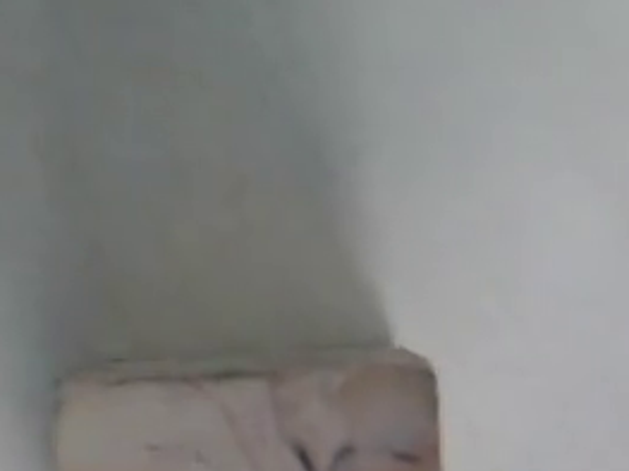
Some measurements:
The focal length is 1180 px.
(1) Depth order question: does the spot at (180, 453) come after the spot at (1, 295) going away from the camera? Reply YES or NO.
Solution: NO
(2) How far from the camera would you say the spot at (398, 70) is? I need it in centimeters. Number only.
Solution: 16.1
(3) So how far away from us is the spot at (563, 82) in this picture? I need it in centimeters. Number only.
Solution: 16.1
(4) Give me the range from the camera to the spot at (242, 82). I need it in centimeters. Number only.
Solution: 16.0
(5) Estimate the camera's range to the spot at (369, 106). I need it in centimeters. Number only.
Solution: 16.1
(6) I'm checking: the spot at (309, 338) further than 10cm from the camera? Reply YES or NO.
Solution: YES
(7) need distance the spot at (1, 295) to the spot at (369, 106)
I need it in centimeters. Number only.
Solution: 5.6
